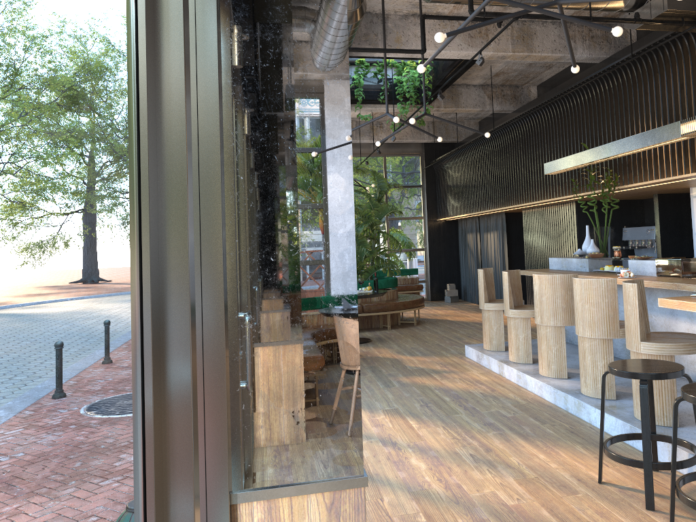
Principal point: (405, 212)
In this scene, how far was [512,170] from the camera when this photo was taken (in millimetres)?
10684

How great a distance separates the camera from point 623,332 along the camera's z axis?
4.81 metres

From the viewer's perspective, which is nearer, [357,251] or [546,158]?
[546,158]

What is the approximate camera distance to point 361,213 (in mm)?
11757

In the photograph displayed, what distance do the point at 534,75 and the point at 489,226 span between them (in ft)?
11.7

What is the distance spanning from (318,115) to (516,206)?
8.88 metres

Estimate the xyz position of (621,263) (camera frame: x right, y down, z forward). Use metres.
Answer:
(2.28, 0.53, 6.37)

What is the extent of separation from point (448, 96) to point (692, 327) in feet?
23.2

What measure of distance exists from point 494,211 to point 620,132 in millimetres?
4445

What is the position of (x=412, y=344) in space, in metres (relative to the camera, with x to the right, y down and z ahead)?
(0.11, 1.92, 8.80)

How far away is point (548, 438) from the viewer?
440 centimetres

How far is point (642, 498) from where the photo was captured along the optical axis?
10.9ft

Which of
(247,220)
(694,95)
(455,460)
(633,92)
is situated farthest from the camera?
(633,92)

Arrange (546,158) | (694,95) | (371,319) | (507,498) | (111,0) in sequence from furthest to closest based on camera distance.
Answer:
(371,319) > (546,158) > (694,95) > (507,498) > (111,0)

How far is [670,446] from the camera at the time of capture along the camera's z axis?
376cm

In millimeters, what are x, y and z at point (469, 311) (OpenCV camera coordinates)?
(1336, 2067, 12614)

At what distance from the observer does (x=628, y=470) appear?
3.74 m

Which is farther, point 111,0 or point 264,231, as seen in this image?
point 264,231

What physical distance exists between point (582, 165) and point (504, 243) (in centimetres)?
522

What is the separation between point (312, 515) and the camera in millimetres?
1747

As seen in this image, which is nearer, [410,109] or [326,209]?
[326,209]

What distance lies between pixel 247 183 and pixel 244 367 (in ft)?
1.74

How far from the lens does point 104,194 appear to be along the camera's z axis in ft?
2.28
